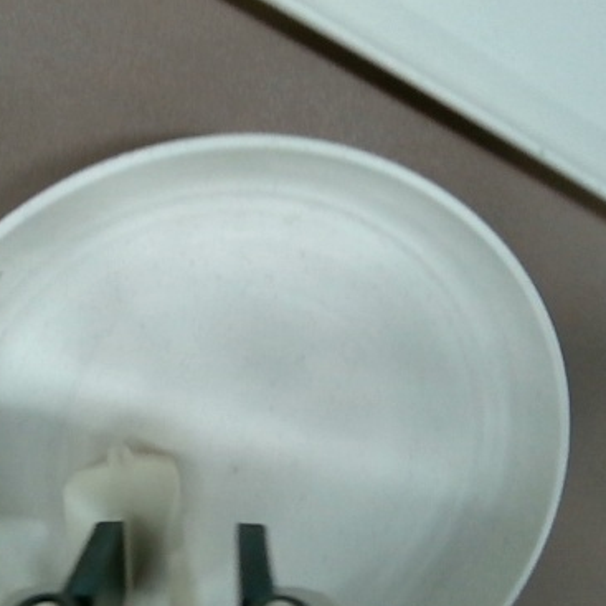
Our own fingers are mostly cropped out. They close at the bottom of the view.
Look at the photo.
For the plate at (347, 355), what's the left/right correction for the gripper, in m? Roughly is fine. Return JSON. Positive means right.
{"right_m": 0.05}
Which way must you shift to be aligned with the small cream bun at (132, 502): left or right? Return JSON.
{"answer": "left"}
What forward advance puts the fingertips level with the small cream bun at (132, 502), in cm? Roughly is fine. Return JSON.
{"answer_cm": 1}
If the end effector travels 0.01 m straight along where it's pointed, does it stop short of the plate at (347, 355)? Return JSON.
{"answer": true}
